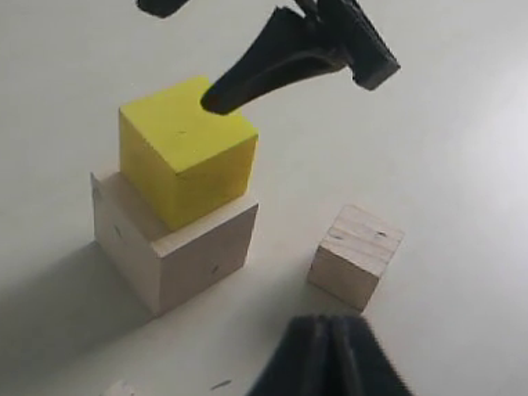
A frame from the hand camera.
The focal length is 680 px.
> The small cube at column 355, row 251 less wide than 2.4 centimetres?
No.
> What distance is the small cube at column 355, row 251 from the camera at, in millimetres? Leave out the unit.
478
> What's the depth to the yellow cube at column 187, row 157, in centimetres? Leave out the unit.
38.3
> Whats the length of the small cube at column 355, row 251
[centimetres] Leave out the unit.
6.5
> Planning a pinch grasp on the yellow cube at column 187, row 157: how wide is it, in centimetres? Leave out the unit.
8.2
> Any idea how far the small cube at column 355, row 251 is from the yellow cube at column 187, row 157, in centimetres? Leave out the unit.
15.0
